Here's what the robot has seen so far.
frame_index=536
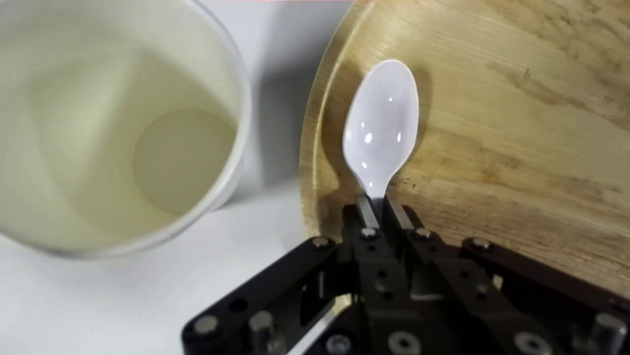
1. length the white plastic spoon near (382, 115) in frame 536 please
60 mm
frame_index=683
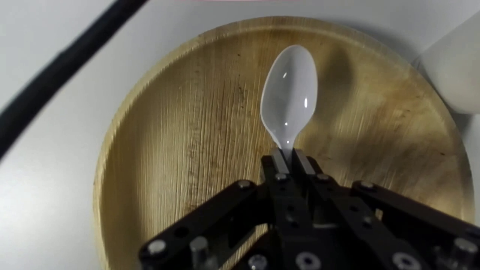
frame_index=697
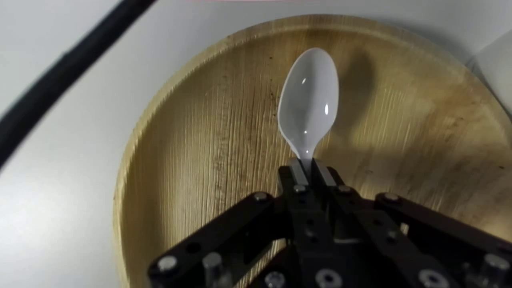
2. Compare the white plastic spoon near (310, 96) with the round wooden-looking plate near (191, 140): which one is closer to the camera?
the white plastic spoon
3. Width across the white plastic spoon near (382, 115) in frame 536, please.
36 mm
